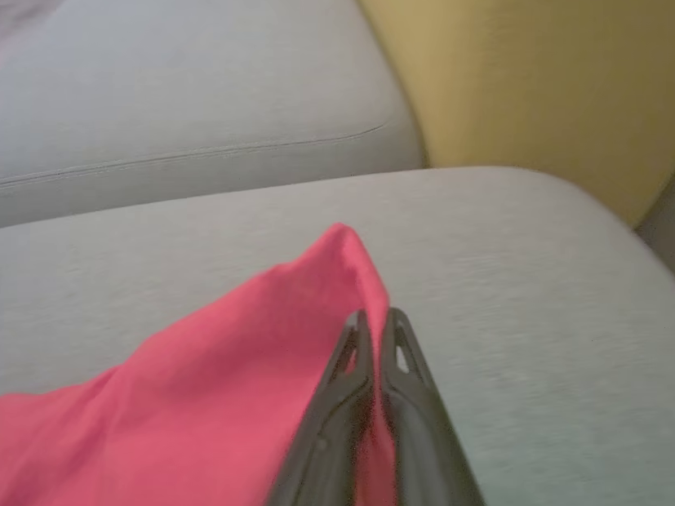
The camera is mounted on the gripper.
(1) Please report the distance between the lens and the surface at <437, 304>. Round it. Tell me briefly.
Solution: The camera sees the surface at <437, 304> at a depth of 22cm.
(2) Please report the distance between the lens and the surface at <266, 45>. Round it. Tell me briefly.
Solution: The camera sees the surface at <266, 45> at a depth of 55cm.
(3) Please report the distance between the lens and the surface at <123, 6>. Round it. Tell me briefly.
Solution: The camera sees the surface at <123, 6> at a depth of 70cm.
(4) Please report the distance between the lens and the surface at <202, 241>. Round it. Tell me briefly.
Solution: The camera sees the surface at <202, 241> at a depth of 28cm.
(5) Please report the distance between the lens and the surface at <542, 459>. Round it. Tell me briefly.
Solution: The camera sees the surface at <542, 459> at a depth of 16cm.
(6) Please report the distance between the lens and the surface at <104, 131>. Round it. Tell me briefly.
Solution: The camera sees the surface at <104, 131> at a depth of 45cm.
